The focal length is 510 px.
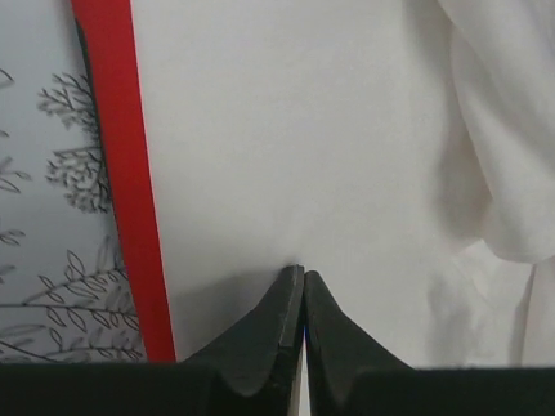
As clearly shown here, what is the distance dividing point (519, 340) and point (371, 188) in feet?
0.408

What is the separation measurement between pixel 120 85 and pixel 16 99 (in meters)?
0.021

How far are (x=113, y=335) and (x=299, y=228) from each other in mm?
59

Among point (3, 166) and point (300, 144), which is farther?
point (300, 144)

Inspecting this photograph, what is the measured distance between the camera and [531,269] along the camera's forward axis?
0.218 metres

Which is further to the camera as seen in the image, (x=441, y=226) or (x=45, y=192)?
(x=441, y=226)

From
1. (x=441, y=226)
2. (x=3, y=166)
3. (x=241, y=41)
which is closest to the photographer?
(x=3, y=166)

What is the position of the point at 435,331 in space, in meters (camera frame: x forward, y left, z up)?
(0.195, -0.062, -0.049)

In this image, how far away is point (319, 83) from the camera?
0.145 m

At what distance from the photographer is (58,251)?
0.390ft

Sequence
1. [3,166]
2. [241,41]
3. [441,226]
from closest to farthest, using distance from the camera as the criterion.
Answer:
1. [3,166]
2. [241,41]
3. [441,226]

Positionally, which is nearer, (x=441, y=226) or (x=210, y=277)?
(x=210, y=277)

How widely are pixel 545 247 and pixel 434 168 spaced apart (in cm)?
4.5

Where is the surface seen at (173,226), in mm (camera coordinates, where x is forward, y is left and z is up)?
(132, 27, -5)

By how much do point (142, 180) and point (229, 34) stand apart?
4.3 centimetres

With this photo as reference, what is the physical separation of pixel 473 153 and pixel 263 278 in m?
0.092

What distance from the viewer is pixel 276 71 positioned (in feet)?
0.449

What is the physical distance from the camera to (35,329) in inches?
4.71

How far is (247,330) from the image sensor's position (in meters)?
0.096

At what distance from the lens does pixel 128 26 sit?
0.377 ft

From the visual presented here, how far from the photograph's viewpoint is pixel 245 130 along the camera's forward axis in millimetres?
136

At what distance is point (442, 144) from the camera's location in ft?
0.570

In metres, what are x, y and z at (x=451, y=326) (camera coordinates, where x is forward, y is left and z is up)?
(0.198, -0.070, -0.048)
